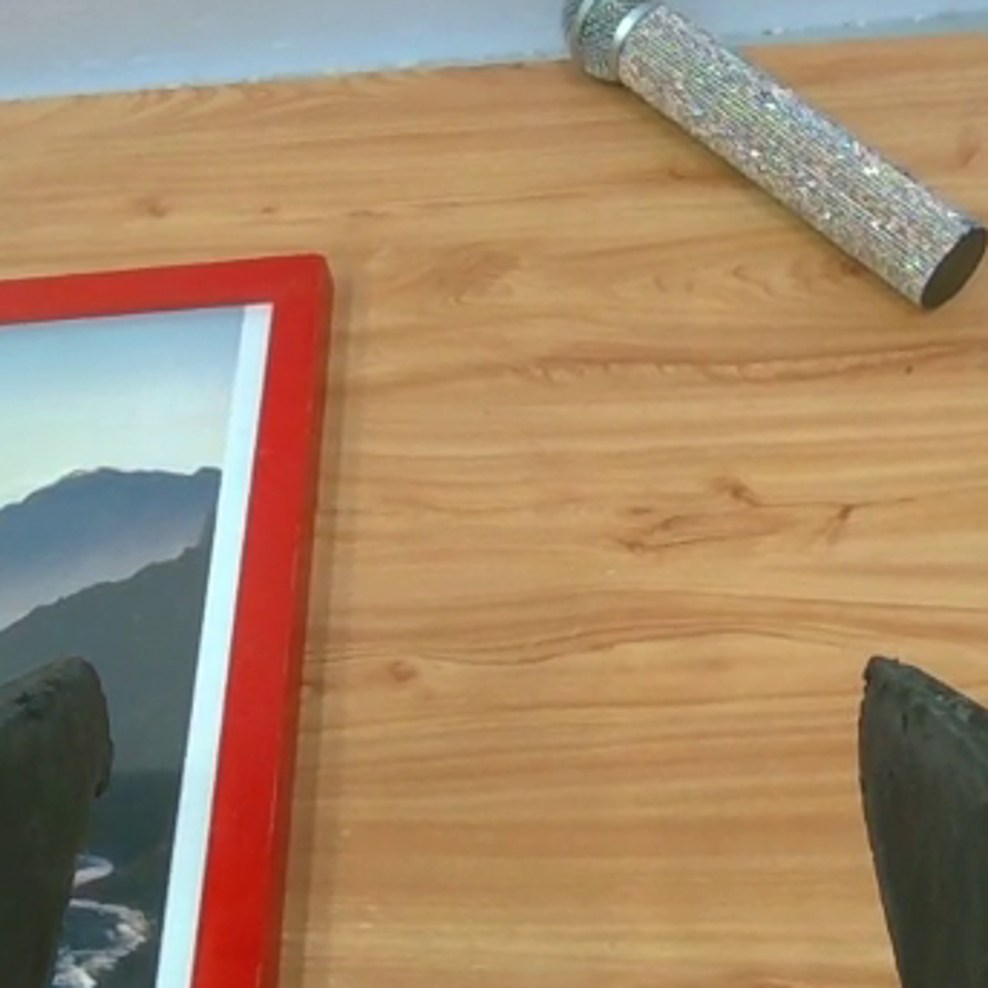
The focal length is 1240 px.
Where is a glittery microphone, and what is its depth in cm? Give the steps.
Pixel: (908, 234)
Edge pixels: (742, 171), (800, 95)
Apparent size = sqrt((800 - 742)**2 + (171 - 95)**2) = 96 px
True size ~ 3.8 cm
Depth = focal length * true size / apparent size = 1240 * 3.8 / 96 = 49.1 cm
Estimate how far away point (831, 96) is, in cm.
57.5
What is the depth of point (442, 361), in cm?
50.8
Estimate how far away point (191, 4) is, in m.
0.61
